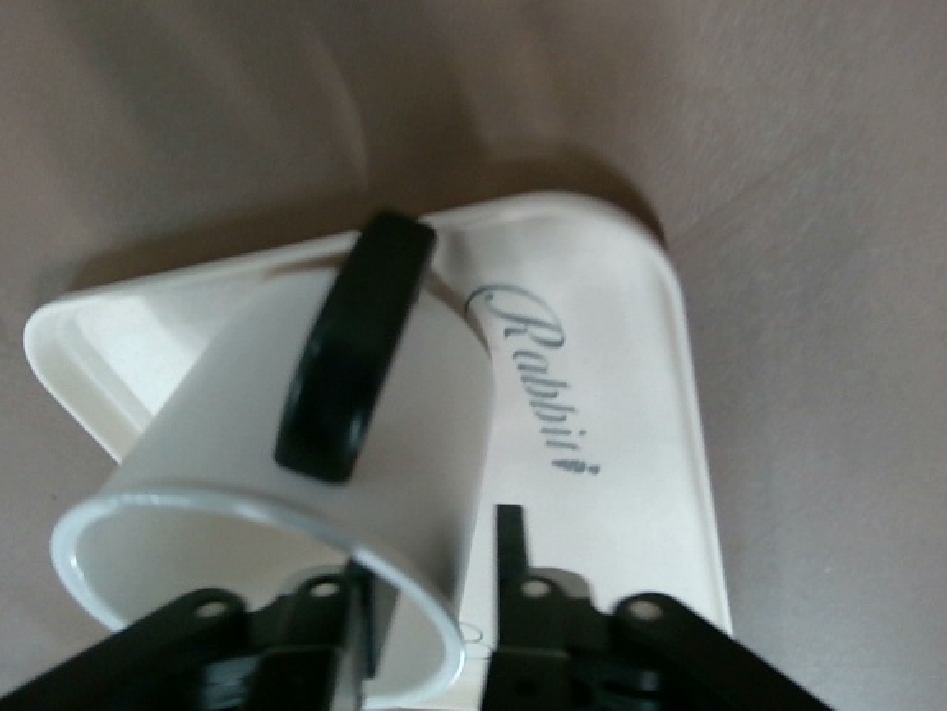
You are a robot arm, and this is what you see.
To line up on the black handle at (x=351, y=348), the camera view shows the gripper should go up.
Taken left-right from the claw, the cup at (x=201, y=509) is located 40 mm left.
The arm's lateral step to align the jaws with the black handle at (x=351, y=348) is 14 mm left.
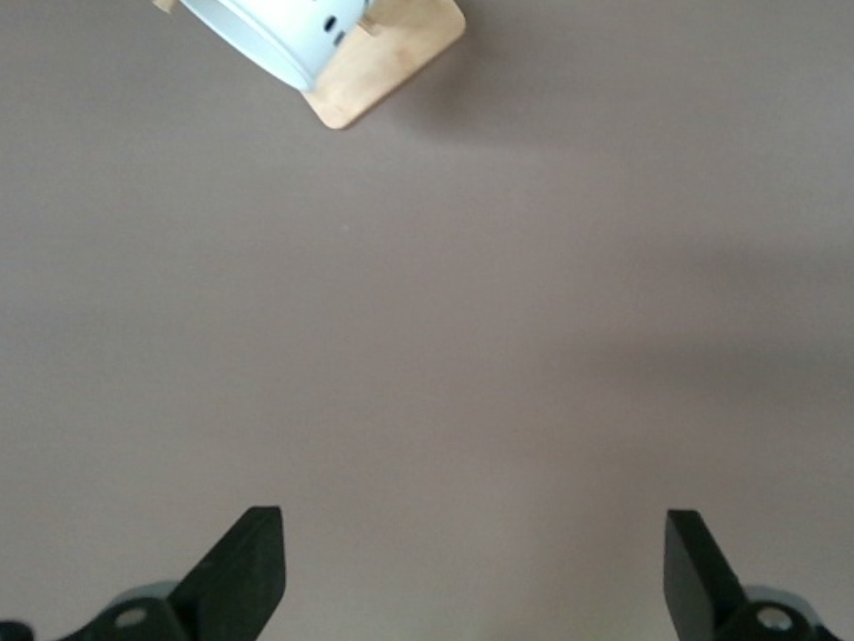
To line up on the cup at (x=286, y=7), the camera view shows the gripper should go up.
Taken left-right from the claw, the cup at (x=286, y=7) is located 101 mm left.
